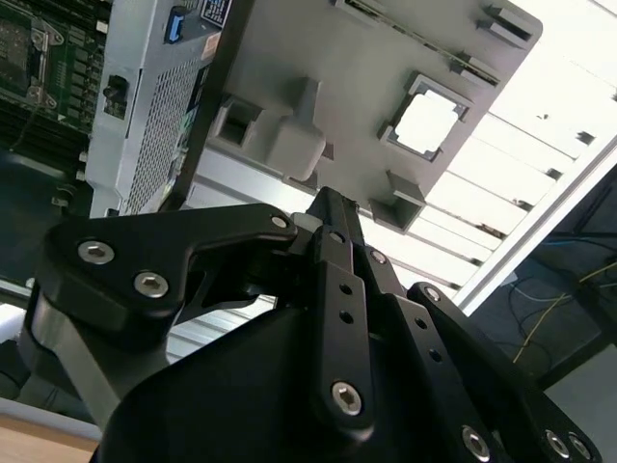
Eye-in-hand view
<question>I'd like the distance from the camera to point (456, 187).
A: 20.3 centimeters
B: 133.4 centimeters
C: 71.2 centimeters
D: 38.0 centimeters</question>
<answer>D</answer>
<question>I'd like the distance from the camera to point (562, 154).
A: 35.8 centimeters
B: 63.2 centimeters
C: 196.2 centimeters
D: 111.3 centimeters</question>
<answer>A</answer>
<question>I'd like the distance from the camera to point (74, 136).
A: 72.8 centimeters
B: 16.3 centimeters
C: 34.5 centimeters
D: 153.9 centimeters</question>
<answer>C</answer>
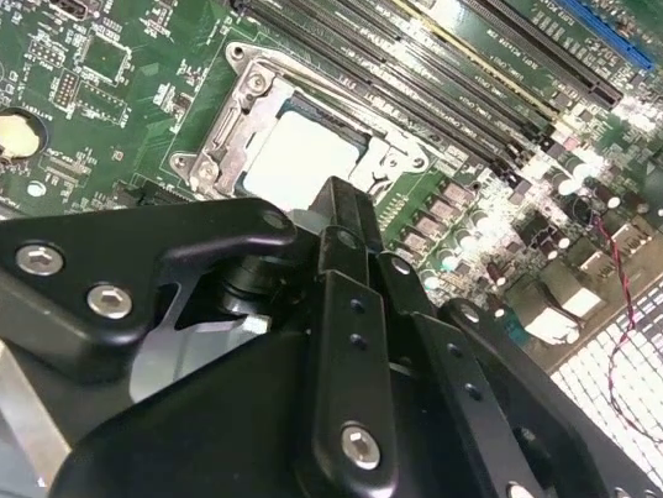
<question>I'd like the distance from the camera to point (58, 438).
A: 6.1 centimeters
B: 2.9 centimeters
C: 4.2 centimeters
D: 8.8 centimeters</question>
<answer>A</answer>
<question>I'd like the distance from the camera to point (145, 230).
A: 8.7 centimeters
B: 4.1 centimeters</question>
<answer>A</answer>
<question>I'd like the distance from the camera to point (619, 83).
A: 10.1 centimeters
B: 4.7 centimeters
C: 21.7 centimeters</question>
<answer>C</answer>
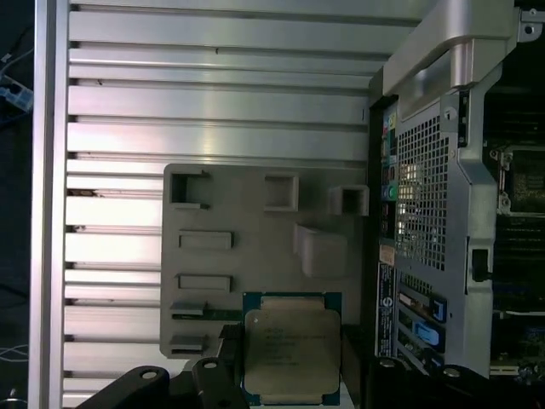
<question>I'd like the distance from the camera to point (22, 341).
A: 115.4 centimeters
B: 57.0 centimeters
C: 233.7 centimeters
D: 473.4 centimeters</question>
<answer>A</answer>
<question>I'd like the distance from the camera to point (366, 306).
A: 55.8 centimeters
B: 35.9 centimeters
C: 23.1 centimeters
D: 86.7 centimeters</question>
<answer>B</answer>
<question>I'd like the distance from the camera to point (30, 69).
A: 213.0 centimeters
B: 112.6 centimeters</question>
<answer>B</answer>
